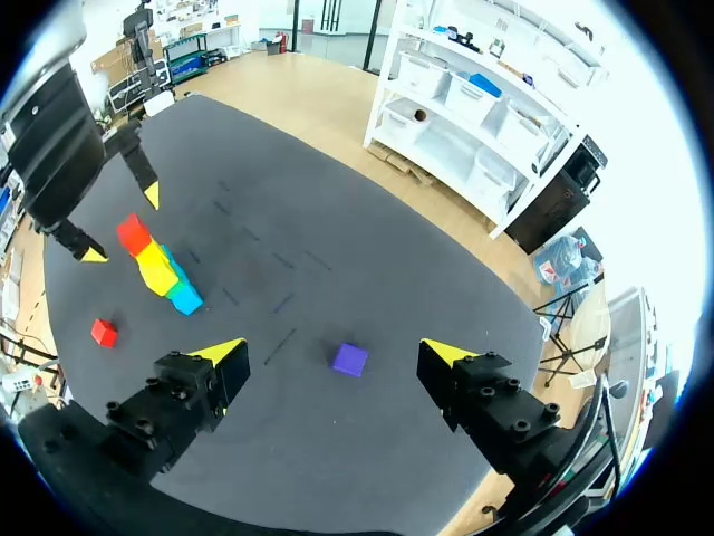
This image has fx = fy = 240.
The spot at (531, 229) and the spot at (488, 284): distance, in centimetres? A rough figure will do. 138 cm.
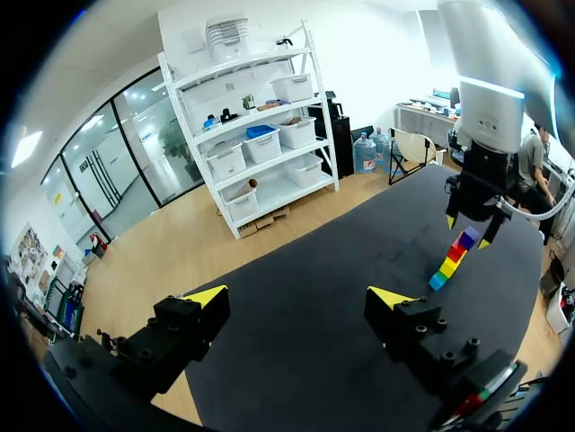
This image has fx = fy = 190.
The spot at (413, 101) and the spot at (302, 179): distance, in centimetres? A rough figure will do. 233 cm.
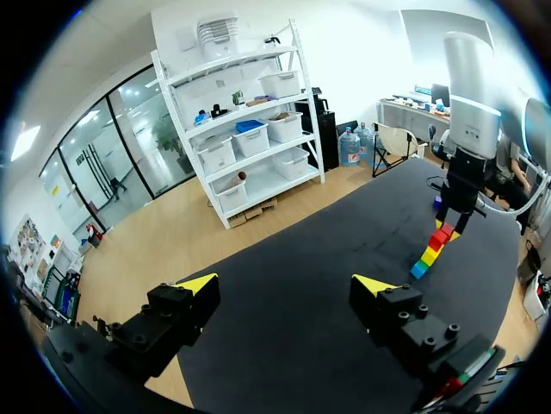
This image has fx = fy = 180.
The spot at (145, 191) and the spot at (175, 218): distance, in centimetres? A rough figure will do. 120 cm.
